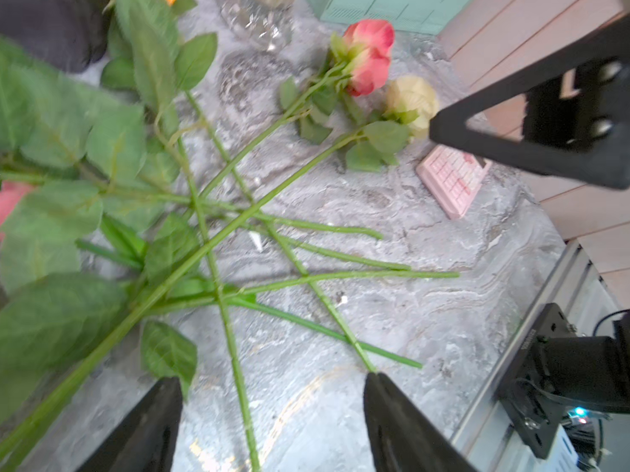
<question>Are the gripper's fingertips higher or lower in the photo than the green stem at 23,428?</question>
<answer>The gripper's fingertips are higher in the photo.</answer>
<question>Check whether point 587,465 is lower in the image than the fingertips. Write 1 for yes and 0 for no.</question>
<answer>1.</answer>
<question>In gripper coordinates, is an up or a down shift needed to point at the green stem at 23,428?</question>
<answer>For pointing at the green stem at 23,428, the required vertical shift in the gripper's own frame is down.</answer>
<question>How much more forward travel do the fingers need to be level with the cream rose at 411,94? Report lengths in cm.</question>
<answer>Close to 30.5 centimetres.</answer>
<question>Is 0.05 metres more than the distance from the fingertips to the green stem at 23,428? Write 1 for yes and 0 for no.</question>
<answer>0</answer>
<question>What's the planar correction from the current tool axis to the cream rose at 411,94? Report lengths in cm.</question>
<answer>It's 16.5 centimetres to the right and 6.3 centimetres up in the gripper's frame.</answer>
